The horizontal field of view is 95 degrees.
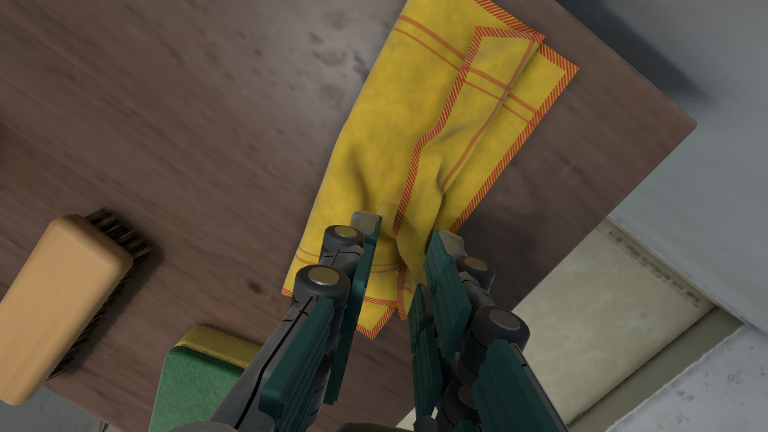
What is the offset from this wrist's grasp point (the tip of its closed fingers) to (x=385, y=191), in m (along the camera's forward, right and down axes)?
(0.058, -0.004, -0.045)

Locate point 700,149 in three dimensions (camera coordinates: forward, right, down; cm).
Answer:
(24.5, 22.0, -4.6)

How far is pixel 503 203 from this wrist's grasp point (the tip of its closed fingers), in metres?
0.095

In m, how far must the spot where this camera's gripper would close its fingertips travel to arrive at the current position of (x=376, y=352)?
0.114

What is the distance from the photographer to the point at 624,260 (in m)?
1.052

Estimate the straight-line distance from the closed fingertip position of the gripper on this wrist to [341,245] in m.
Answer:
0.038

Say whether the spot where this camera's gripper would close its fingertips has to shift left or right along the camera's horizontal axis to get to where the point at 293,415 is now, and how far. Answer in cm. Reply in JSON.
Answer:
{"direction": "left", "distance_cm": 2.3}

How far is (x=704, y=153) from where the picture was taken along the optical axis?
0.246 metres

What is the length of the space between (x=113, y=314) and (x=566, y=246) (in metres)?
0.308

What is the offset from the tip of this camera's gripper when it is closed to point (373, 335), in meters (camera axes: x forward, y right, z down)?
(0.089, -0.012, 0.049)

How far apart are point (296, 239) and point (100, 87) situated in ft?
0.466

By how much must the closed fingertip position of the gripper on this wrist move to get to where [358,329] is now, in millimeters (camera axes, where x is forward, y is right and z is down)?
(89, -22, 45)

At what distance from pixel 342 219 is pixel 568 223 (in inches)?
5.15

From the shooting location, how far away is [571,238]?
207 millimetres

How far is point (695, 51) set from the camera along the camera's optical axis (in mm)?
161

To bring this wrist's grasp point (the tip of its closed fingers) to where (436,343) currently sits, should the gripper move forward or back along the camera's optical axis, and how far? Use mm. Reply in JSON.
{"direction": "back", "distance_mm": 20}

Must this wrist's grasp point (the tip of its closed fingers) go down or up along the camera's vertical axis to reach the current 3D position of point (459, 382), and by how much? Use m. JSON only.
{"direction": "down", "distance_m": 0.021}

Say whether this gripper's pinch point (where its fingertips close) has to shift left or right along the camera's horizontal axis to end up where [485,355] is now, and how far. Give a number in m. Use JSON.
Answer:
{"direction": "right", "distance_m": 0.022}

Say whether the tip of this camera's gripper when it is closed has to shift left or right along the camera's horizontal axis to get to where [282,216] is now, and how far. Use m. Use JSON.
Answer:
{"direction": "left", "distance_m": 0.067}

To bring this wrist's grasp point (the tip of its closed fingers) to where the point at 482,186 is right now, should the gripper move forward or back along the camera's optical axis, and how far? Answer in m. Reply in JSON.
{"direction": "forward", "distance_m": 0.055}
